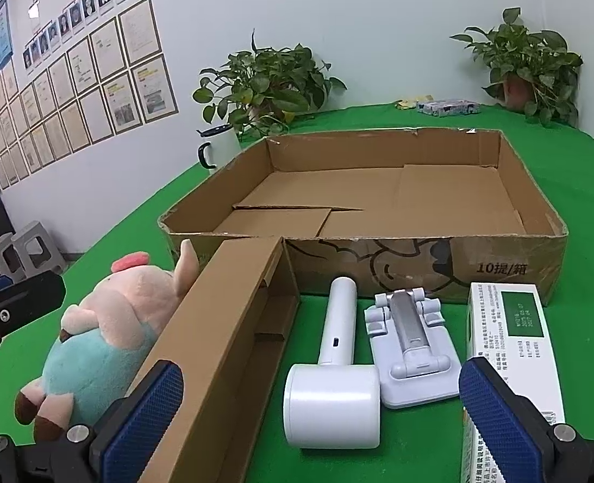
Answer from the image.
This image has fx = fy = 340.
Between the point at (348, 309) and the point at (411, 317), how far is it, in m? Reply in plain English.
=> Roughly 0.06 metres in a straight line.
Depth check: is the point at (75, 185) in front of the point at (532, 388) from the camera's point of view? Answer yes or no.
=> No.
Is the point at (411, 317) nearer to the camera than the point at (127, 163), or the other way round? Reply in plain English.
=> The point at (411, 317) is the nearer one.
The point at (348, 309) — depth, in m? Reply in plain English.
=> I'd estimate 0.29 metres.
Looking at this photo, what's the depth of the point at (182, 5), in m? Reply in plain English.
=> Depth: 1.44 metres.
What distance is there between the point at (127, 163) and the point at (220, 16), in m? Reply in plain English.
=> They're about 1.28 metres apart.
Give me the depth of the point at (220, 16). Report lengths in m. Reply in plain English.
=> Close to 1.44 metres.
